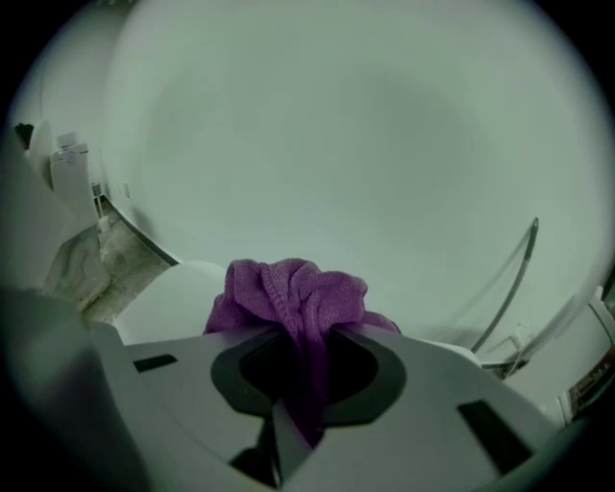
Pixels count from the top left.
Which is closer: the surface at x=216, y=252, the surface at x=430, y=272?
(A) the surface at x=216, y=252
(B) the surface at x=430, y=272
B

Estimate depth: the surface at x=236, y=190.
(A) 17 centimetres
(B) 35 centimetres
B

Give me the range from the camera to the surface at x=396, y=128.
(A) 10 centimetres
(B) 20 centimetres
B

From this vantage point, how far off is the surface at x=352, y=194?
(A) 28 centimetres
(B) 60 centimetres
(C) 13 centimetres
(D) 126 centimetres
A

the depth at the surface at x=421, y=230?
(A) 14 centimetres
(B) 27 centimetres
B

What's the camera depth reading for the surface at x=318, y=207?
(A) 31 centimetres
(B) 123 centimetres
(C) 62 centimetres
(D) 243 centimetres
A

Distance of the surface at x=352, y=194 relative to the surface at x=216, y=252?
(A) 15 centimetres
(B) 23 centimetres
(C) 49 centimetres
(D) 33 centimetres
C

